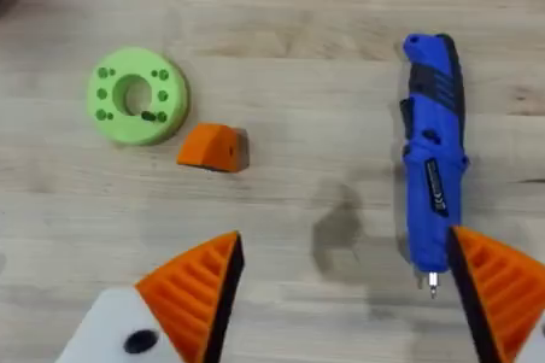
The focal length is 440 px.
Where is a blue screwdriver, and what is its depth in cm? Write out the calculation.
Pixel: (435, 160)
Edges: (429, 35), (441, 272)
Size in pixels = sqrt((441 - 429)**2 + (272 - 35)**2) = 237 px
Actual size ~ 19.8 cm
Depth = focal length * actual size / size in pixels = 440 * 19.8 / 237 = 36.8 cm
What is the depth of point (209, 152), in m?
0.342
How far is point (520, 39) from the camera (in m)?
0.398
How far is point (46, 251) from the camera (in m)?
0.432
